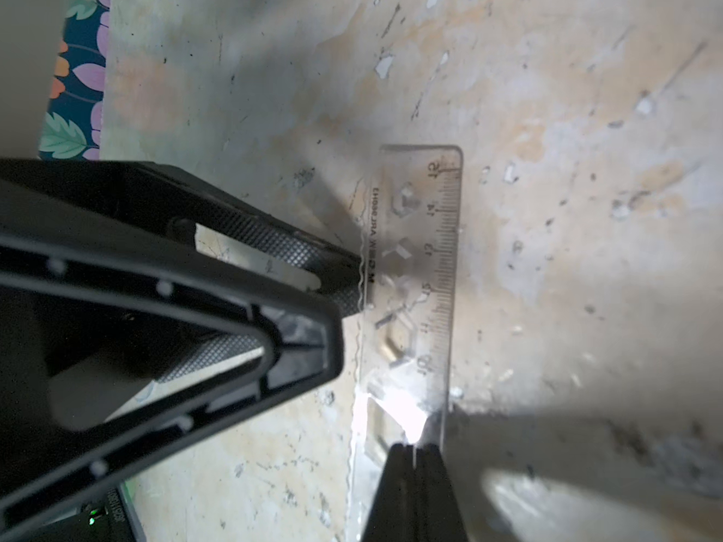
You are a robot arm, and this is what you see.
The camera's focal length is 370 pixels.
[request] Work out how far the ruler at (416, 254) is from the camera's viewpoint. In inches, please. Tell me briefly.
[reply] 4.1 in from the camera.
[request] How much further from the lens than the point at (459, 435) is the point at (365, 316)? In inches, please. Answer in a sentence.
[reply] The point at (365, 316) sits 1.0 in further back.
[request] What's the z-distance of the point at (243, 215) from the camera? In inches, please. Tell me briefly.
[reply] About 4.2 in.
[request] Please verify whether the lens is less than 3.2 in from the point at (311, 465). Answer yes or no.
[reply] No.
